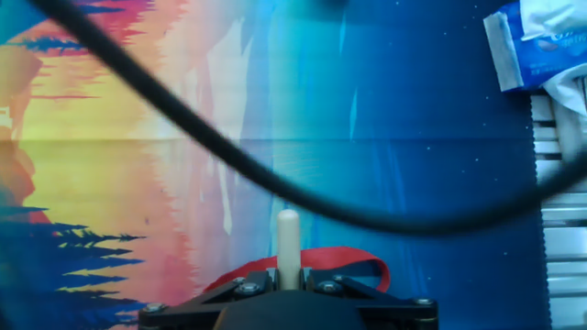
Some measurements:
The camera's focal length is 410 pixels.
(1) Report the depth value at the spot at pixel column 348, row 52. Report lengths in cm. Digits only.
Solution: 48.3
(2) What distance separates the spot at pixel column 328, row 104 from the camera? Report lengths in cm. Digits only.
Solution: 47.3
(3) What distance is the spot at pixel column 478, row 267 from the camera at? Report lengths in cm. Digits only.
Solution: 46.8
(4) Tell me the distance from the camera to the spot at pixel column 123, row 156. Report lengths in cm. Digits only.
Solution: 44.1
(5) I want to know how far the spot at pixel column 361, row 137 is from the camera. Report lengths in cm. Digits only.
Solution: 47.2
